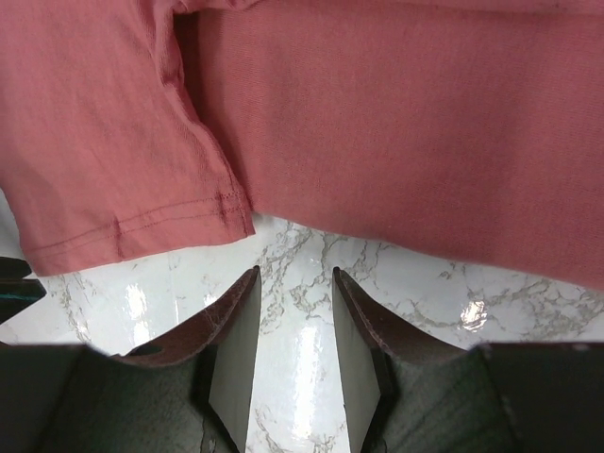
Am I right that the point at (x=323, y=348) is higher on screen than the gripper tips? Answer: no
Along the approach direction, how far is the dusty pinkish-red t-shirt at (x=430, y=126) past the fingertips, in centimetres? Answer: 2.7
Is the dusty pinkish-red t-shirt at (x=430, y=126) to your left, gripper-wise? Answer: no
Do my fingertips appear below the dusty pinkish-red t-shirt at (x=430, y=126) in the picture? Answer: yes
